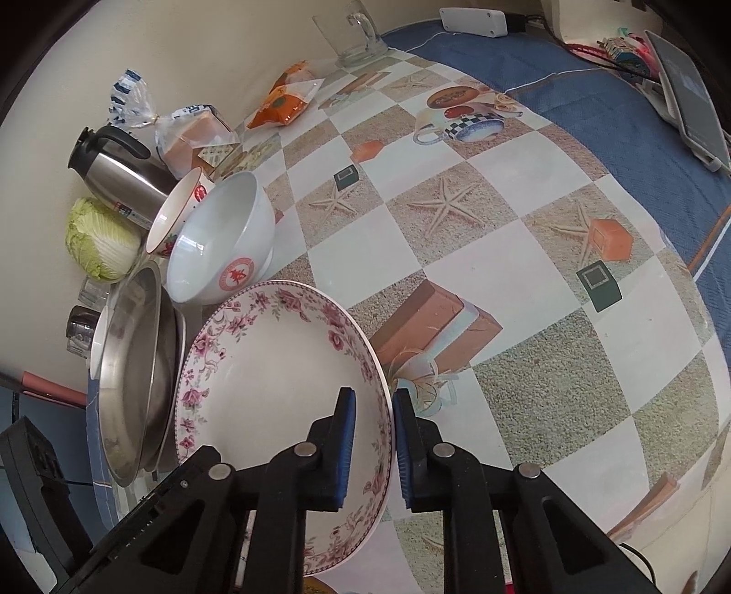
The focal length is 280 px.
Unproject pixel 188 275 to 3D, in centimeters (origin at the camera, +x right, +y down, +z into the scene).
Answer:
(-15.6, -4.1, 20.3)

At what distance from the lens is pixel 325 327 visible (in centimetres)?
15.6

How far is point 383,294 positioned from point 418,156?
0.114m

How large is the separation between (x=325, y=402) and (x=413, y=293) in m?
0.079

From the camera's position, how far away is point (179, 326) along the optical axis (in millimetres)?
198

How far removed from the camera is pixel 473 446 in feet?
0.384

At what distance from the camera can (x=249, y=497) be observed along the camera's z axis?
6.3cm

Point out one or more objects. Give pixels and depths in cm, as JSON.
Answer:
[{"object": "floral plate", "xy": [274, 375], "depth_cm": 17.6}, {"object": "tablecloth", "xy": [503, 256], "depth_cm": 13.7}]

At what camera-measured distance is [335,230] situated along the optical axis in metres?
0.194

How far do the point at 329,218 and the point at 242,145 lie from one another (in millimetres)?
302

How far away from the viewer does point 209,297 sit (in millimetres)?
165

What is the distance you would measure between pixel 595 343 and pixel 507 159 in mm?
130

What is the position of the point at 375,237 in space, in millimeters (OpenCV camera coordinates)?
(3, -55, 176)

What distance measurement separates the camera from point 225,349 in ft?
0.620

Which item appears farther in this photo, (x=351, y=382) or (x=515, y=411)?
(x=351, y=382)

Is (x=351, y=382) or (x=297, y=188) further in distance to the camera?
(x=297, y=188)

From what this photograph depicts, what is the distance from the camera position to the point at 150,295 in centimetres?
24.2

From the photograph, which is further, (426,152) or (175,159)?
(175,159)
